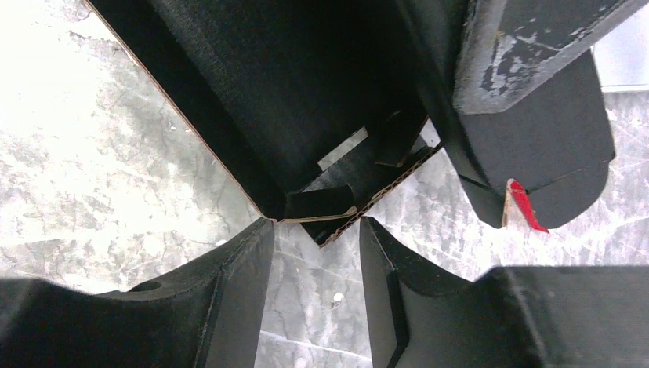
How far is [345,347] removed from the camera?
0.616ft

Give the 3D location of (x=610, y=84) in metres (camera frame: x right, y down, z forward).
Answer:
(0.175, -0.061, 0.202)

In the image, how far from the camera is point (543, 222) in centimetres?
10.1

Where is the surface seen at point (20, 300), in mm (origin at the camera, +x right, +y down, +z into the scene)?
(-29, 11, 33)

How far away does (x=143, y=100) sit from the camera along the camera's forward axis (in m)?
0.14

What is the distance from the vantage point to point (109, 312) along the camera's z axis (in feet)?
0.14

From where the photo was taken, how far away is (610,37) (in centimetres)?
19.6

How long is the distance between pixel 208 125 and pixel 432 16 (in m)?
0.09

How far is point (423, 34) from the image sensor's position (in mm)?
72

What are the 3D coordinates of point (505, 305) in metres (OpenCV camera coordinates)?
(0.018, 0.012, 0.032)

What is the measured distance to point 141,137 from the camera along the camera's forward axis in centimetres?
14.0

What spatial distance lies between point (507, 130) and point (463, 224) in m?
0.13

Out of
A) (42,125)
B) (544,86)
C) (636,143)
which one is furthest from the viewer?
(636,143)

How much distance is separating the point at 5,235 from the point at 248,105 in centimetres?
10.4

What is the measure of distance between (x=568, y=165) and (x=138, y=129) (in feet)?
0.49

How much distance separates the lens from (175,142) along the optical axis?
0.14 m

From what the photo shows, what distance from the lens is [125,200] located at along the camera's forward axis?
14.1cm

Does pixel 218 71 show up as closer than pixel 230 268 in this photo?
No

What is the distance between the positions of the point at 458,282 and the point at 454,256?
0.14 m

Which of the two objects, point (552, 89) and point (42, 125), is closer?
point (552, 89)

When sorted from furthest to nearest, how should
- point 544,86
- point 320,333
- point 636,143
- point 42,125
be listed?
point 636,143
point 320,333
point 42,125
point 544,86

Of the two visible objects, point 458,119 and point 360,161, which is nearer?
point 458,119

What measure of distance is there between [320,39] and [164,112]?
7.4 cm
